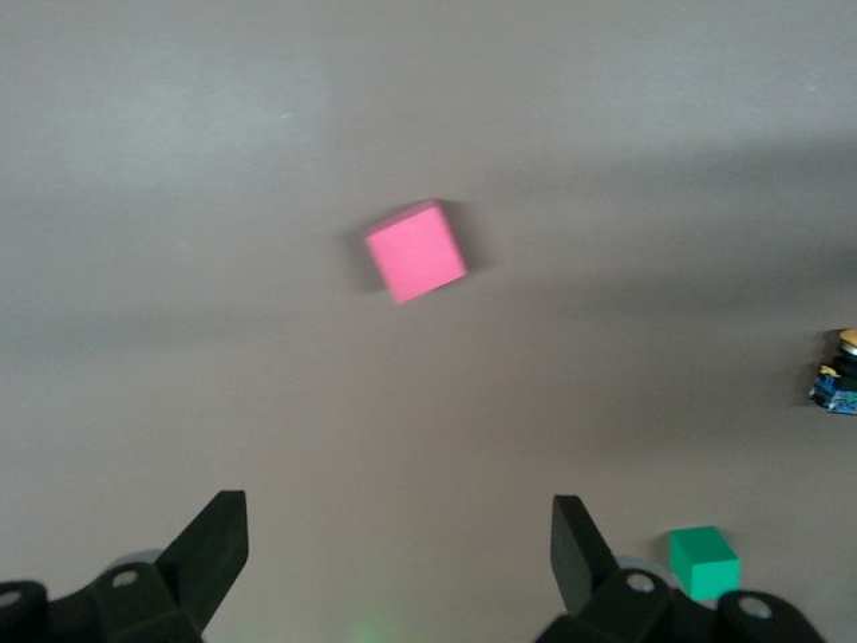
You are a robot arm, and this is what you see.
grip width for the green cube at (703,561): 6.8 centimetres
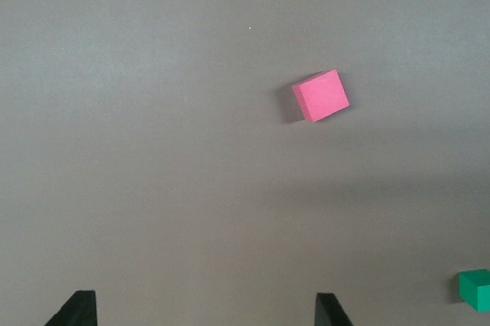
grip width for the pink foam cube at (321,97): 6.8 centimetres
